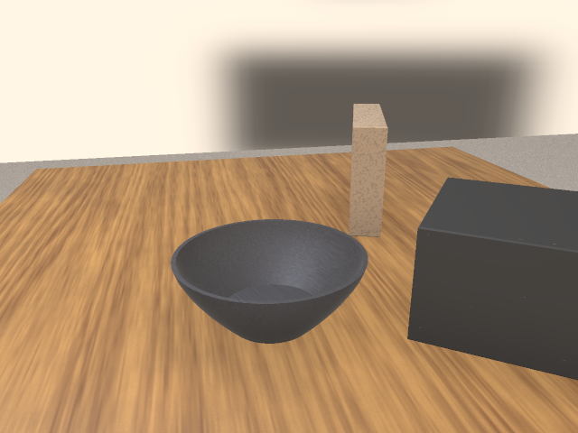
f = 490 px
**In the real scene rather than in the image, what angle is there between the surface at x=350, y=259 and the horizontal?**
62 degrees

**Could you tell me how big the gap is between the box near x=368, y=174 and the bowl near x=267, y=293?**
83 mm

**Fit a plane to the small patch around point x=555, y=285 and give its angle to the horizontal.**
90 degrees

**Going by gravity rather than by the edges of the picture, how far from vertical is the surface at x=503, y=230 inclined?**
90 degrees

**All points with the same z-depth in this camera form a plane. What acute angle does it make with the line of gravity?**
21 degrees

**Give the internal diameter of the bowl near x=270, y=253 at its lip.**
102 mm

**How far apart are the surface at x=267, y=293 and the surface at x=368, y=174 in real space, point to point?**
136 mm

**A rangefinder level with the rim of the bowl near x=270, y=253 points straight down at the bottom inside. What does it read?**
34 mm

